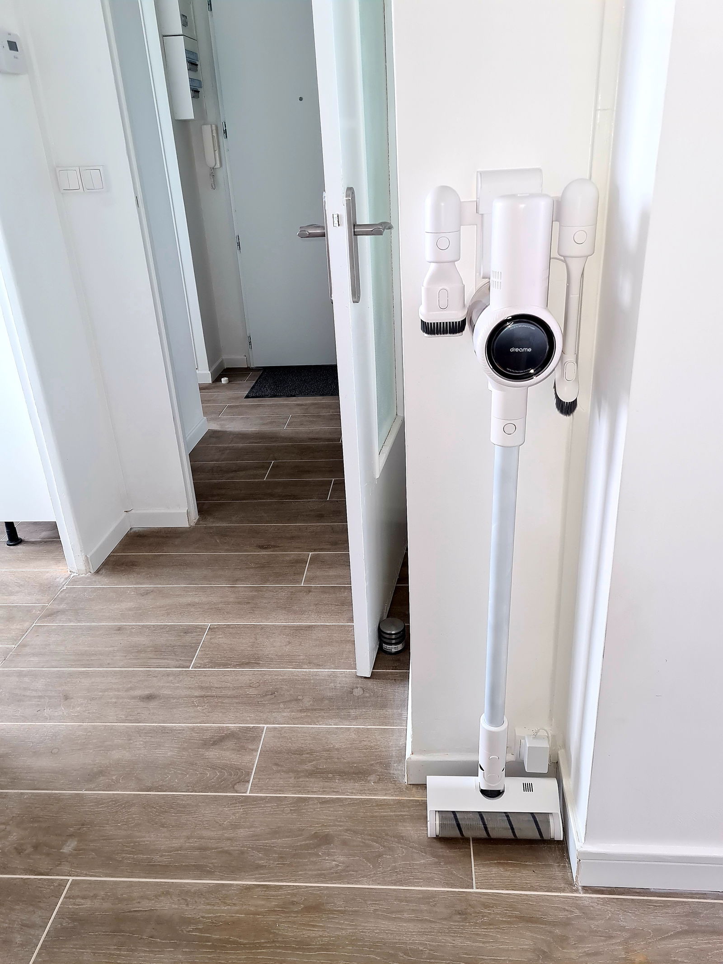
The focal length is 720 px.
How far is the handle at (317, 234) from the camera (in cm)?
151.3
